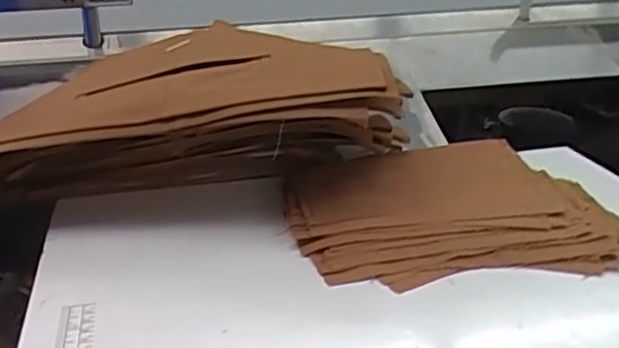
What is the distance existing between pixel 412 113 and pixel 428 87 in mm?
68

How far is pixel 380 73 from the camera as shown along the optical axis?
0.494 m

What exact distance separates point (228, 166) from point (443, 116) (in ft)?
1.539

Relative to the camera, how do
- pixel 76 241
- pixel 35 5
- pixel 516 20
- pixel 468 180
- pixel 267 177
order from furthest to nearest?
pixel 516 20 > pixel 35 5 > pixel 267 177 > pixel 468 180 > pixel 76 241

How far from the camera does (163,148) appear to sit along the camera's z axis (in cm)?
50.2

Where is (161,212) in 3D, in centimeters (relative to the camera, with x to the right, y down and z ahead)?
(-14.6, 3.8, 58.6)

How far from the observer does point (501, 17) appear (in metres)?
1.040

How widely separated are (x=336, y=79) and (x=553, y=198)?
209 mm

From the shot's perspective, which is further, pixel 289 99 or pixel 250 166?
pixel 250 166

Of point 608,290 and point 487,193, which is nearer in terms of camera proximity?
point 608,290

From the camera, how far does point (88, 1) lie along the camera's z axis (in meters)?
0.824

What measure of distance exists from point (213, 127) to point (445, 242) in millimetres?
203

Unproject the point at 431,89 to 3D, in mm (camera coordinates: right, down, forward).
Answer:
(178, -125, 914)

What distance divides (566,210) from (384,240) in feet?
0.509

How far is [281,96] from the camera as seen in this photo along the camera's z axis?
46.8cm

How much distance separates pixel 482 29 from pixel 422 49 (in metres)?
0.125

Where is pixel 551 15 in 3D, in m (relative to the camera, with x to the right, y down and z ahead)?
(0.408, -0.269, 1.066)

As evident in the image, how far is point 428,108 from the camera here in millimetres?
901

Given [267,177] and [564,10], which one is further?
[564,10]

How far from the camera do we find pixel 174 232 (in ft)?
1.656

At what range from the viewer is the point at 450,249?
1.556ft

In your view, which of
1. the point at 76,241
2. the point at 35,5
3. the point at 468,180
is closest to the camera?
the point at 76,241

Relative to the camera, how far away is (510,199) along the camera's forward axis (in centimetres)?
52.0
